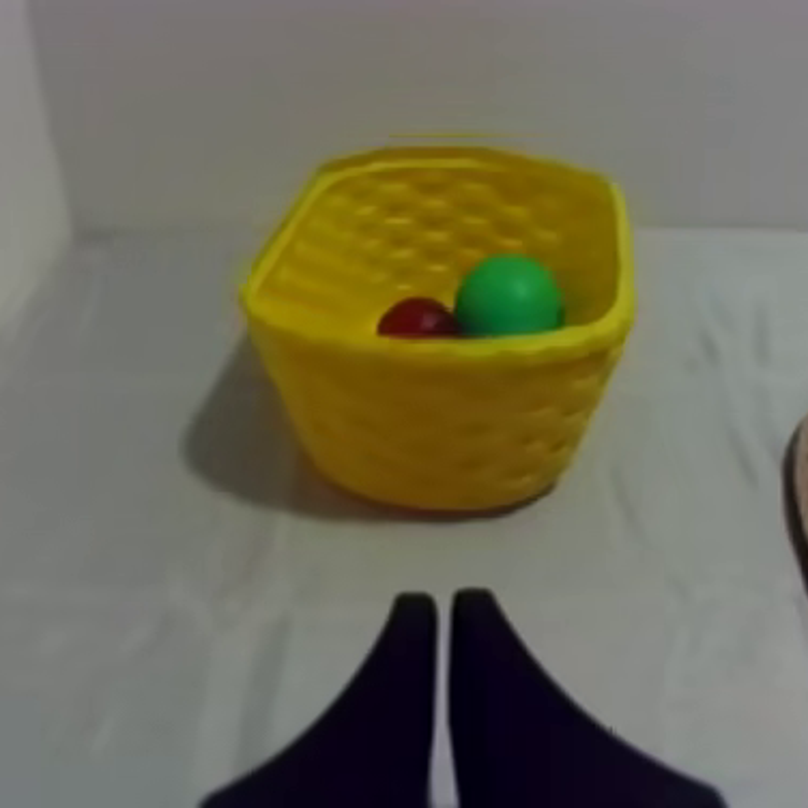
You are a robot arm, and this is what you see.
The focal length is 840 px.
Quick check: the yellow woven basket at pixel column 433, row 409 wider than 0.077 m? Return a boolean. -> True
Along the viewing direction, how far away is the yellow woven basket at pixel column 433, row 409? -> 38 cm.
